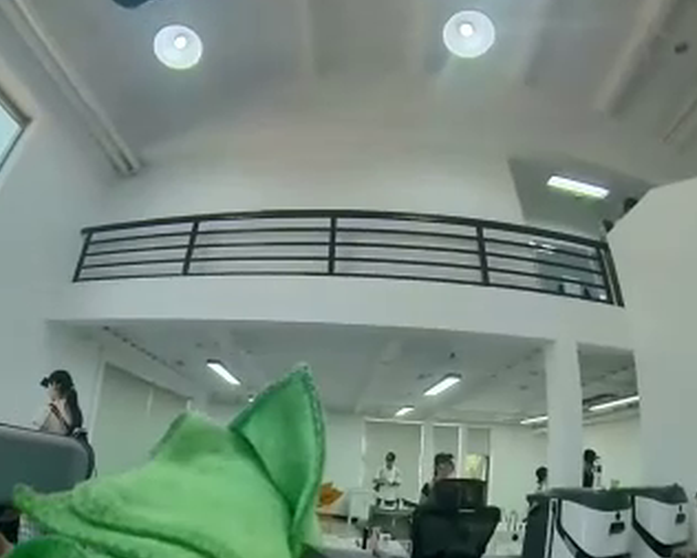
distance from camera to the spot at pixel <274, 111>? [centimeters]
403.8 cm

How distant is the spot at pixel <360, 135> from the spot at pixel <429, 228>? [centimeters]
143.0 cm

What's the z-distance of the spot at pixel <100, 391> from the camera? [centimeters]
345.3 cm

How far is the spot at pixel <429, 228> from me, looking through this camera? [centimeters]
345.7 cm

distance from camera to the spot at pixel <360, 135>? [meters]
4.016 m

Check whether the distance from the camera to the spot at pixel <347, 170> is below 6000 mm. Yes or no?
yes

